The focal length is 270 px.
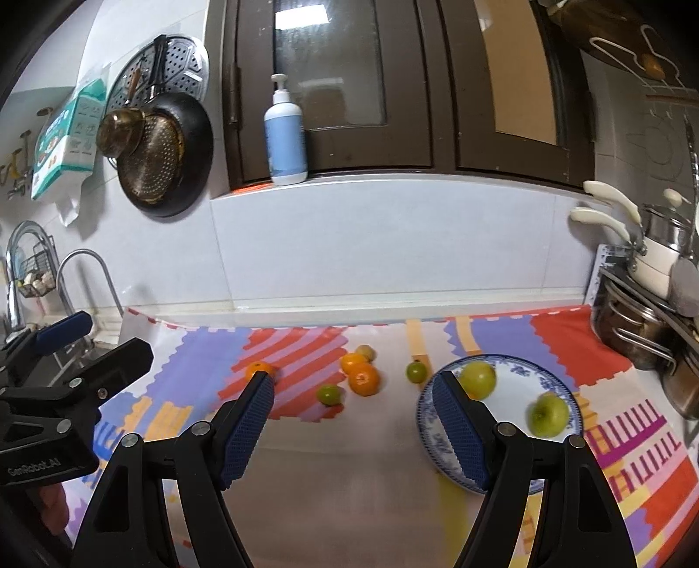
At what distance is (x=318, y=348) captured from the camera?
1.387ft

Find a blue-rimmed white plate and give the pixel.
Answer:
[564,393]

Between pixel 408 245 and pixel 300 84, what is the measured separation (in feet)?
1.13

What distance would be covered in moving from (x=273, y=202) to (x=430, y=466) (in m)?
0.40

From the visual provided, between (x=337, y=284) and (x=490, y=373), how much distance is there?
270 mm

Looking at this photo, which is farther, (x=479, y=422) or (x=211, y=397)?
(x=211, y=397)

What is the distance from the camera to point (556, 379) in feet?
0.93

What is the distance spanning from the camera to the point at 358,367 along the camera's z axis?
12.86 inches

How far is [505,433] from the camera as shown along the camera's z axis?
2.66 inches

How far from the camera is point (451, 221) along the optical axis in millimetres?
382

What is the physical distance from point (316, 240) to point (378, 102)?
0.867 feet

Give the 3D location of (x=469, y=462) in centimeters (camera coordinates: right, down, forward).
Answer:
(3.7, 5.1, 6.9)

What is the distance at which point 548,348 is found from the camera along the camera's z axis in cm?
36.0

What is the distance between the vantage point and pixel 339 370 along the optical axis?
37.4cm

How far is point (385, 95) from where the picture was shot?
349 mm

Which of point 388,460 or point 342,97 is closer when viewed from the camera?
point 388,460

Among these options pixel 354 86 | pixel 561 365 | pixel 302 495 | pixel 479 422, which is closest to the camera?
pixel 479 422

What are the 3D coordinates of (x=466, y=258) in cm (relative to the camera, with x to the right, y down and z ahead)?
(18.4, -7.0, 40.8)
